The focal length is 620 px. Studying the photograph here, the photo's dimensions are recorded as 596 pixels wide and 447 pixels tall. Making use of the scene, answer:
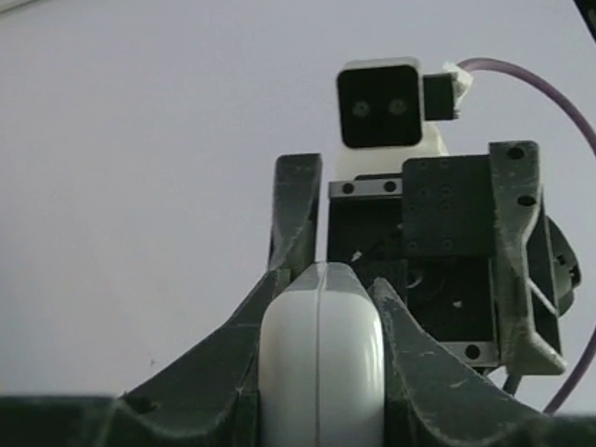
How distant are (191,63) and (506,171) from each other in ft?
2.223

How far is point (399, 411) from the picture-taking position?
8.5 centimetres

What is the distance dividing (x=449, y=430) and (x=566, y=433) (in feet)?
0.102

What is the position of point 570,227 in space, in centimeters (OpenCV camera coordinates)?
(38.7, 0.5, 86.0)

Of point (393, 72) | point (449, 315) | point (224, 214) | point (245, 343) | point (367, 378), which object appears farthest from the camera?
point (224, 214)

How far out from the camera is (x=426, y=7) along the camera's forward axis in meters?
0.886

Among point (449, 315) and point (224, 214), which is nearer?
point (449, 315)

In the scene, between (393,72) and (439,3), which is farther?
(439,3)

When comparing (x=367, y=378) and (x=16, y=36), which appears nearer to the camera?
(x=367, y=378)

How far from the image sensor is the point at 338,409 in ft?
0.255

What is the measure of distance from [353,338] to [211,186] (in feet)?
2.544

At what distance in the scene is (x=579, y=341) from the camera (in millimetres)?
841

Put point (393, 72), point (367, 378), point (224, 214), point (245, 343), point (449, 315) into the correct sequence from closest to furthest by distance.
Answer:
point (367, 378), point (245, 343), point (449, 315), point (393, 72), point (224, 214)

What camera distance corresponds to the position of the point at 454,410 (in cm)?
7.8

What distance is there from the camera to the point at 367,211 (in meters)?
0.294

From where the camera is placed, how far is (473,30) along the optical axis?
34.89 inches

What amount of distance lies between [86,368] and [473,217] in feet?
2.208

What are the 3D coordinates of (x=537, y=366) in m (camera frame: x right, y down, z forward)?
(0.087, 0.051, 0.220)

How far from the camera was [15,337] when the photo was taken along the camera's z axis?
81.0 cm

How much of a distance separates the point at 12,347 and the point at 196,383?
0.814 m

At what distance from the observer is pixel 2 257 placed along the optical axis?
82.1 cm

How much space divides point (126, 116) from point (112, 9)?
15.5 centimetres

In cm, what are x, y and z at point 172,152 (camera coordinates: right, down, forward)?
(-16.9, -9.6, 84.7)
